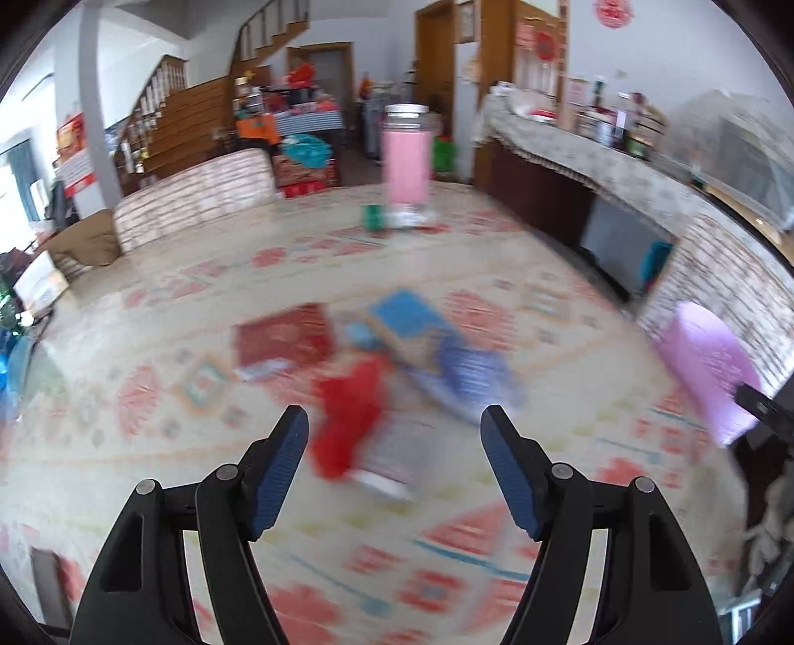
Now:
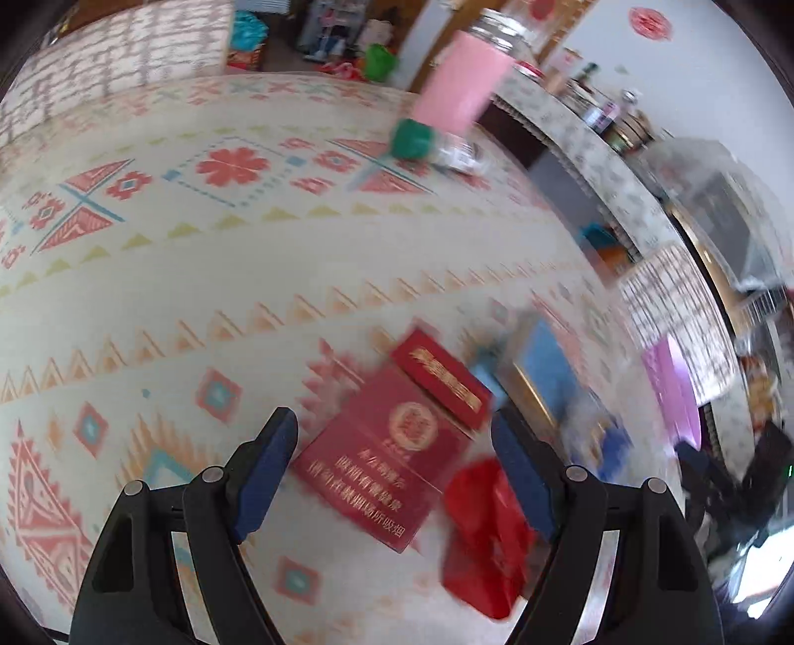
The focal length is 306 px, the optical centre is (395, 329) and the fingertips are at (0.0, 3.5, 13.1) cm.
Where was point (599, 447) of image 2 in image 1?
[430, 356]
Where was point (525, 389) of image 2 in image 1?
[377, 325]
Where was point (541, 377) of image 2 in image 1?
[393, 319]
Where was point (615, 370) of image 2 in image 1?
[566, 335]
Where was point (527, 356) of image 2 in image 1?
[381, 306]
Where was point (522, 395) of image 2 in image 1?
[379, 330]
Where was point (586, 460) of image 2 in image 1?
[420, 366]
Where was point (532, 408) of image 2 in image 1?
[388, 339]
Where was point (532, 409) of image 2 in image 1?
[389, 339]
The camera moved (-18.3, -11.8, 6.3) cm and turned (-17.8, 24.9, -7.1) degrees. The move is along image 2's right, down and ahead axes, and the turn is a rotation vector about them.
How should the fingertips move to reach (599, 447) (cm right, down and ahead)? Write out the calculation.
Match in image 1: (430, 356)
Lens distortion: too large to triangulate
Depth by eye ≈ 13.6 cm
Right of the camera ≈ 11.6 cm
Down from the camera ≈ 6.7 cm
Offset = (right, down, depth) - fingertips = (11.6, 6.7, 13.6) - (0.0, 3.5, 13.1) = (11.6, 3.2, 0.5) cm
Between the fingers? no
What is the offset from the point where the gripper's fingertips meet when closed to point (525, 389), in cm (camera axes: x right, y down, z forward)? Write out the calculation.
Match in image 1: (377, 325)
Lens distortion: small
Corrected for the turn = (377, 325) rotated by (17.8, -24.9, 7.1) degrees = (231, 205)
Shift in x = 231 - 525 = -294 px
Pixels from centre = 231 - 395 = -164 px
Depth = (focal length * move right - pixels from centre * move ahead) / shift = (306 * (-18.3) - (-164) * 6.3) / (-294) = (-5599.8 - (-1033.2)) / (-294) = -4566.6 / (-294) = 15.5 cm
Right of the camera ≈ 7.1 cm
Down from the camera ≈ 3.3 cm
Offset = (right, down, depth) - fingertips = (7.1, 3.3, 15.5) - (0.0, 3.5, 13.1) = (7.1, -0.2, 2.4) cm
Between the fingers? no
